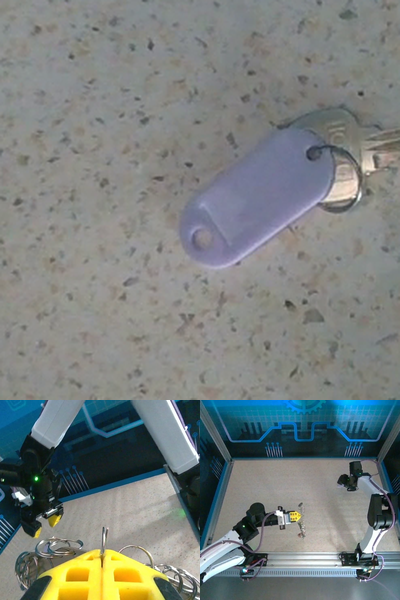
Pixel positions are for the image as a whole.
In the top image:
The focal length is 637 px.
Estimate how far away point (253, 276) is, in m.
0.175
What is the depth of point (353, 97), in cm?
16.6
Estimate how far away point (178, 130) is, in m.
0.182
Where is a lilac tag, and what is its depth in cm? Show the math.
Location: (256, 196)
Endpoints: (185, 250), (310, 157)
Span in the image = √((310 - 185)² + (250 - 157)²) = 156 px
Physical span ≈ 4.3 cm
Depth = focal length · physical span / span in the image = 637 · 4.3 / 156 = 17.6 cm
